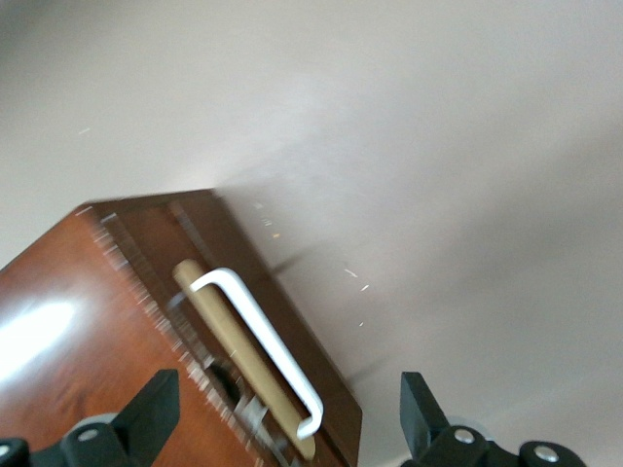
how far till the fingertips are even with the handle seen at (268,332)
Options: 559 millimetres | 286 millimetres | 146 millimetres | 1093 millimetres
146 millimetres
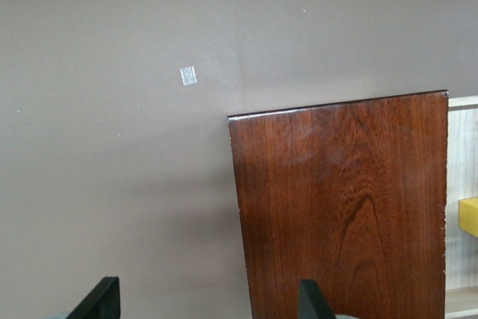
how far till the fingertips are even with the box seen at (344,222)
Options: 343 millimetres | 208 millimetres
208 millimetres
